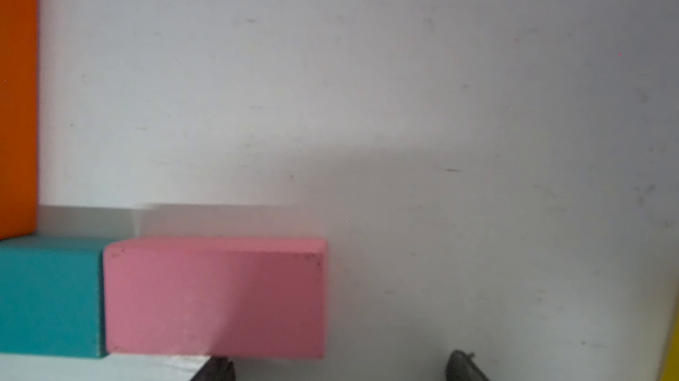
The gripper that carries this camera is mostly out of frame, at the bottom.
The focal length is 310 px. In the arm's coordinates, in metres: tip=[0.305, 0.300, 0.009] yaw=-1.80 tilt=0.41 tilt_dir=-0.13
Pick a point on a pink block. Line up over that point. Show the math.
Pink block: at (214, 296)
Spot straight below the gripper: (345, 366)
Error right in the image ≈ -0.035 m
Error up in the image ≈ 0.026 m
Image right, in the arm's axes = (cos(yaw), sin(yaw)) = (cos(-1.80), sin(-1.80)) = (-0.227, -0.974)
Image up, in the arm's axes = (-sin(yaw), cos(yaw)) = (0.974, -0.227)
Move = error right · image right + error up · image up = -0.035 · (-0.227, -0.974) + 0.026 · (0.974, -0.227) = (0.033, 0.028) m
New position = tip + move = (0.305, 0.300) + (0.033, 0.028) = (0.338, 0.328) m
Length of the move = √(0.033² + 0.028²) = 0.043 m
Lined up before moving (within 0.02 m)? 0.043 ≥ 0.02, so no
